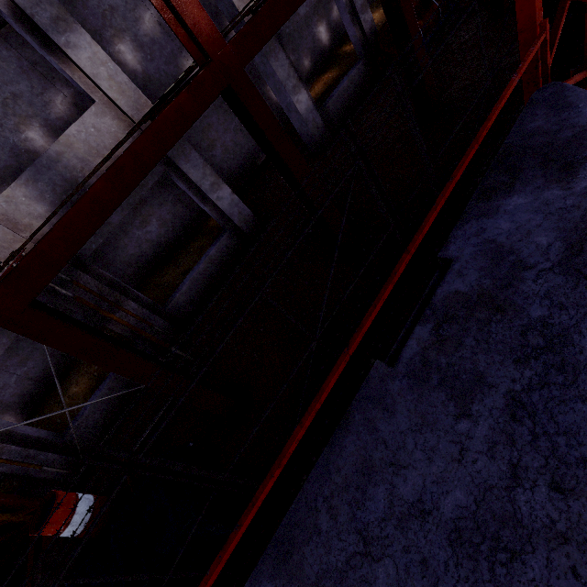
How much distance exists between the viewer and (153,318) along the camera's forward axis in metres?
7.84

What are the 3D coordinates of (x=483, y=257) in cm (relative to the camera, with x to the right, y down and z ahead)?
(122, -23, 188)

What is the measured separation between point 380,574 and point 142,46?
13687 millimetres

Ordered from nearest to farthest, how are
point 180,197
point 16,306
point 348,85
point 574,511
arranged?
point 574,511
point 16,306
point 348,85
point 180,197

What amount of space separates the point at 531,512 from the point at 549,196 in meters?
1.76

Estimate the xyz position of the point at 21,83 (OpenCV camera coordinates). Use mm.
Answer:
(-7637, -5885, 8242)

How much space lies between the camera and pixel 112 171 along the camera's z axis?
11.2ft

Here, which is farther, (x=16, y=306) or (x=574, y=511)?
(x=16, y=306)

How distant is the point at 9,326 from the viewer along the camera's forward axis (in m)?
3.17

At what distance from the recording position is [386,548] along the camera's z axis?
136 cm

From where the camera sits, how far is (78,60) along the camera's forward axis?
584 cm

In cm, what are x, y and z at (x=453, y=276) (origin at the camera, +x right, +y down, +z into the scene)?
(105, -11, 193)

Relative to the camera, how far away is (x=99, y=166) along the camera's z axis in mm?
3967

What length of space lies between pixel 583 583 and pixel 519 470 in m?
0.35

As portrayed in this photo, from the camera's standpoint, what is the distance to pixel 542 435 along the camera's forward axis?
127 cm

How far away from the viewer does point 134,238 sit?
10.8 metres

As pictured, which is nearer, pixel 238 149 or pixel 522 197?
pixel 522 197

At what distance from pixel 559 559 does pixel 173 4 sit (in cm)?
545

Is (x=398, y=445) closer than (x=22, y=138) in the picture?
Yes

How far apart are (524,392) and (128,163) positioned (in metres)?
4.22

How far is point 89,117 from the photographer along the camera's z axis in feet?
20.5

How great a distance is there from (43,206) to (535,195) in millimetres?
8077

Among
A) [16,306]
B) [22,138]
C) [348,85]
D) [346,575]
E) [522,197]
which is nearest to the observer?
[346,575]
